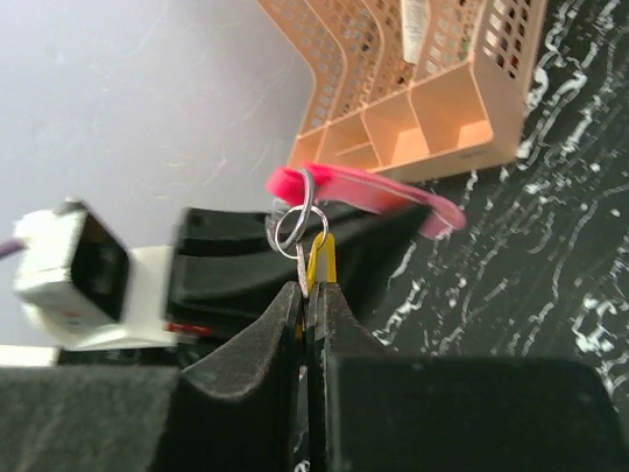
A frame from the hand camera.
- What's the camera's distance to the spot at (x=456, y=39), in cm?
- 53.4 cm from the camera.
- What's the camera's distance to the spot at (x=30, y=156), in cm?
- 67.4 cm from the camera.
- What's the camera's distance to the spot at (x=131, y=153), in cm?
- 72.5 cm from the camera.
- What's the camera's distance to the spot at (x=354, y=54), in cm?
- 65.0 cm from the camera.
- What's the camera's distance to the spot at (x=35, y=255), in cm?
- 19.5 cm from the camera.
